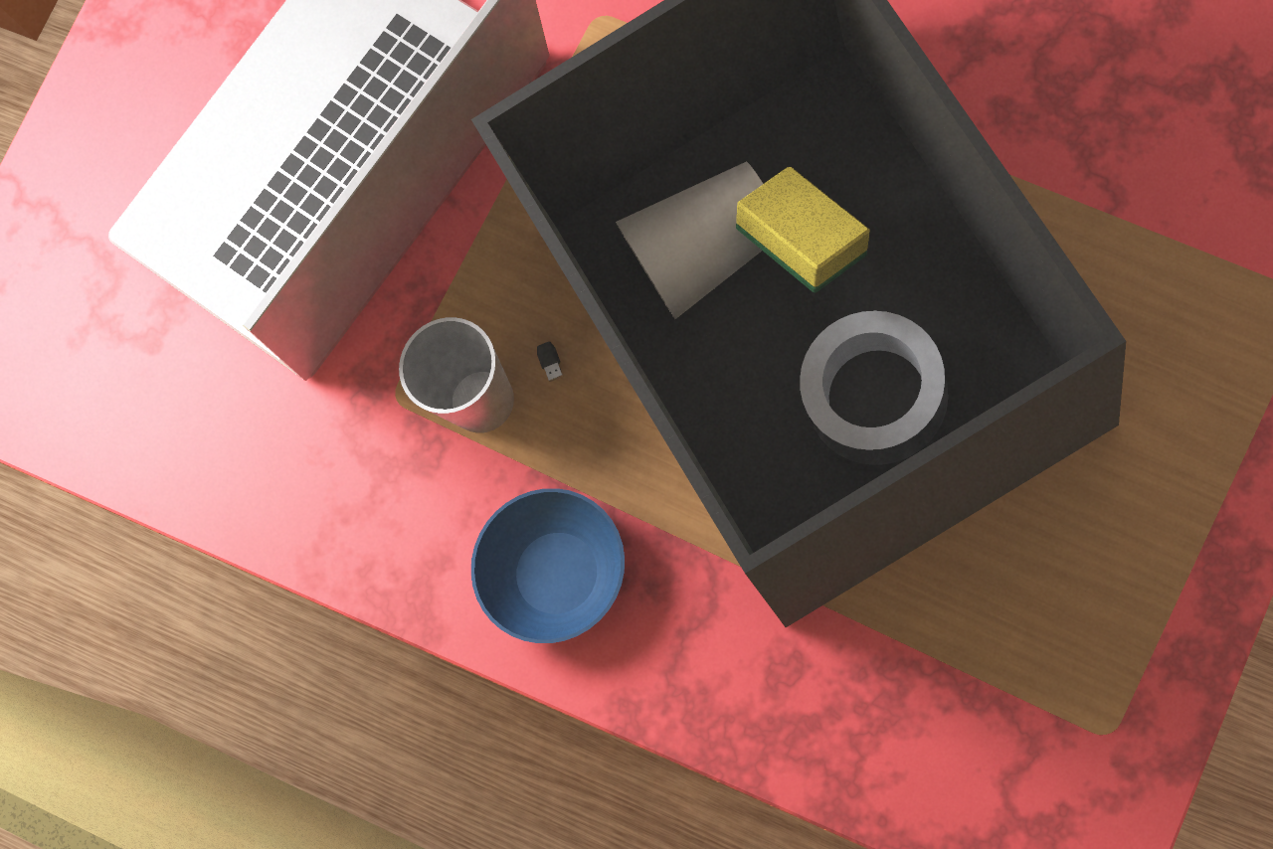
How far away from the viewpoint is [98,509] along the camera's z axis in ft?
8.725

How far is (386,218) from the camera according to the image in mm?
1688

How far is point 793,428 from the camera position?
5.538 feet

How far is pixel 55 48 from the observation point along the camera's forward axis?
9.337 ft

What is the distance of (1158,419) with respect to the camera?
163.7 centimetres

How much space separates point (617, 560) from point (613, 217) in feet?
0.963

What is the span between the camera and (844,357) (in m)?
1.681

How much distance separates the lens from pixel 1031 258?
5.017ft

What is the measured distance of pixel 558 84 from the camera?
157.2cm

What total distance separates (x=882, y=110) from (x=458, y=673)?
1.033m

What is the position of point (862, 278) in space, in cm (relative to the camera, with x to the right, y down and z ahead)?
(18.1, -11.7, 170.9)

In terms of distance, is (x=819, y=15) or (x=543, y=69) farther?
(x=543, y=69)

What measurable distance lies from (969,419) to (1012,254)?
145 millimetres

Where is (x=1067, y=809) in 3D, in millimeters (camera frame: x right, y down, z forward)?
(318, 285, 1577)

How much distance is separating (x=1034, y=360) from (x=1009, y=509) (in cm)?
12.0

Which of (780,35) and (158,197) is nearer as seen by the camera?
(780,35)
